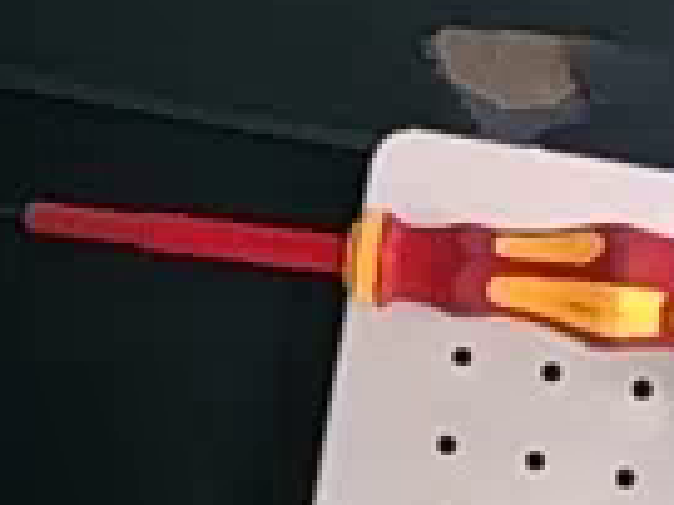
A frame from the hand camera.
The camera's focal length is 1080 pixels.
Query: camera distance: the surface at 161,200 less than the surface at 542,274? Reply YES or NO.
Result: NO
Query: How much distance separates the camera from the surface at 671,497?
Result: 0.330 metres
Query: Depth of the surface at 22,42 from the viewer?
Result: 0.419 metres
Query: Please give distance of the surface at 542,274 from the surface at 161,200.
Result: 0.174 metres
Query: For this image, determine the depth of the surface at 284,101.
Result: 0.401 metres
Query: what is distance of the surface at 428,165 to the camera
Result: 0.346 metres
